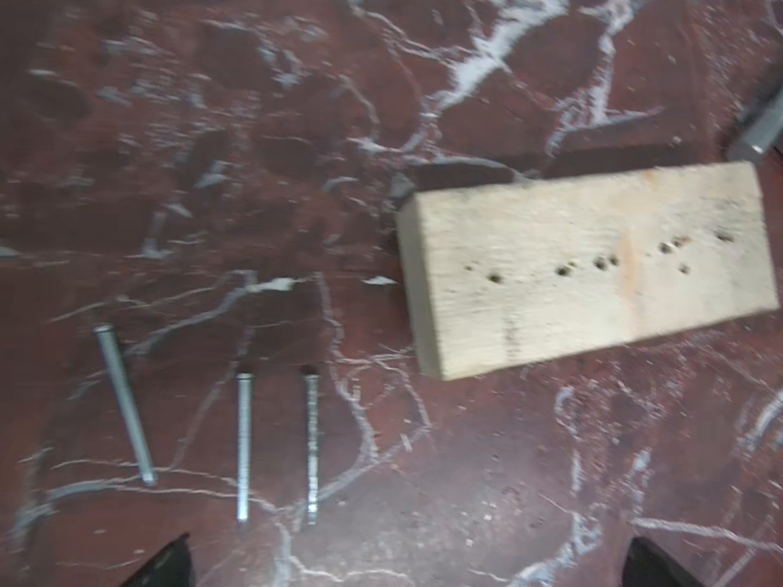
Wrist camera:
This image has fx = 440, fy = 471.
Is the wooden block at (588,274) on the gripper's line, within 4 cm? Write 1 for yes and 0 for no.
0

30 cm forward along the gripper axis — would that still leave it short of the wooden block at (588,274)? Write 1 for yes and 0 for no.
0

